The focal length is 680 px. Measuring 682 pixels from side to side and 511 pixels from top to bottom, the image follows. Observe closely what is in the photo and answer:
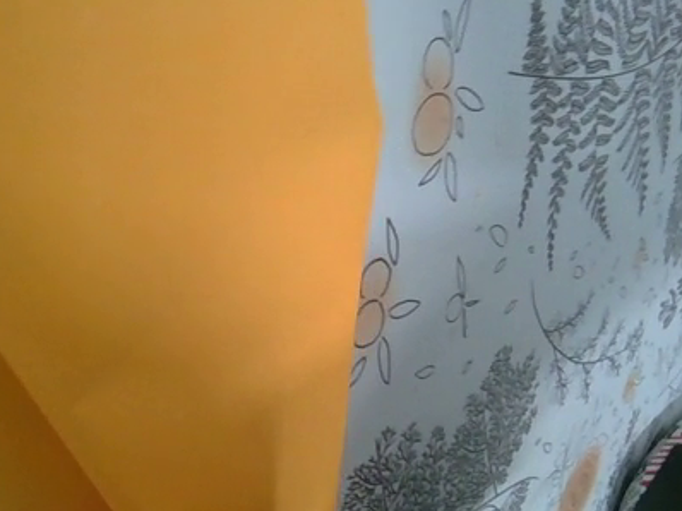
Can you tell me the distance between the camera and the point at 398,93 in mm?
114

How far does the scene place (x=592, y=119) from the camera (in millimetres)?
184

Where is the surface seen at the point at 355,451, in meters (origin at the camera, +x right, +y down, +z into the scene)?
(0.003, 0.038, 0.128)

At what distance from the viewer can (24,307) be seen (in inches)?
2.65

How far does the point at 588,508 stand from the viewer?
286 mm

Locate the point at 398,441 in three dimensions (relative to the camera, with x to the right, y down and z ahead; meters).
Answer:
(0.012, 0.039, 0.141)

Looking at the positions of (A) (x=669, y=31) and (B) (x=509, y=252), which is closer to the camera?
(B) (x=509, y=252)

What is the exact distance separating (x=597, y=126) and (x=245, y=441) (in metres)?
0.14

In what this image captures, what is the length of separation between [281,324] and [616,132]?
141 millimetres

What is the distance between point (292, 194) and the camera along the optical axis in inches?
3.72

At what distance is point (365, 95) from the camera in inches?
4.15

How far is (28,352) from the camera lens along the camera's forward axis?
69 millimetres

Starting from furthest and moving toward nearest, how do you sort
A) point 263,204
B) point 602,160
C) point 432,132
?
point 602,160 > point 432,132 > point 263,204

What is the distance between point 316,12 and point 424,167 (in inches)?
1.60

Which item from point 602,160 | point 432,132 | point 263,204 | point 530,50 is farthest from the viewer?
point 602,160

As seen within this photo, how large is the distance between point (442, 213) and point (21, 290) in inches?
3.40

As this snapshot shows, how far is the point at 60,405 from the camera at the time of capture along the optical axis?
0.239 feet

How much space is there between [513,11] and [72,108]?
0.324ft

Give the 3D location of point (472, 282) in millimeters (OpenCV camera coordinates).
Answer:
(28, 6, 151)

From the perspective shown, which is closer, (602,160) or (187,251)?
(187,251)

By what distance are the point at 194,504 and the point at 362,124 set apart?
0.201ft

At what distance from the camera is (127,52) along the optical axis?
0.07m

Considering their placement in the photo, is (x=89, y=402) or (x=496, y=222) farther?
(x=496, y=222)
